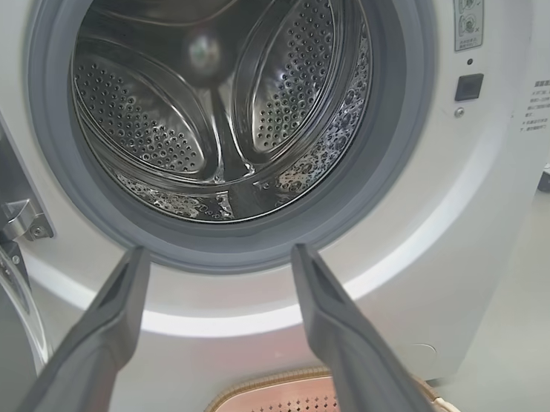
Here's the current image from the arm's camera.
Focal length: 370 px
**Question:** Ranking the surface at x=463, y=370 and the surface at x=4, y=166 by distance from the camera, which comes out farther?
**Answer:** Between the surface at x=463, y=370 and the surface at x=4, y=166, the greater distance from the camera belongs to the surface at x=463, y=370.

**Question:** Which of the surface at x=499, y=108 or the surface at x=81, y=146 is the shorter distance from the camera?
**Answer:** Comparing the surface at x=499, y=108 with the surface at x=81, y=146, the nearer to the camera is the surface at x=81, y=146.

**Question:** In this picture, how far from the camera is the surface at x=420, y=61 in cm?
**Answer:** Measured from the camera, the surface at x=420, y=61 is 28.3cm away.

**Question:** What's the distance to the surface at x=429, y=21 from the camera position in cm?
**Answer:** The camera's distance to the surface at x=429, y=21 comes out to 26.9cm.

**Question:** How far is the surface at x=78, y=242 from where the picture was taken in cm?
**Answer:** From the lens, the surface at x=78, y=242 is about 30.0cm away.

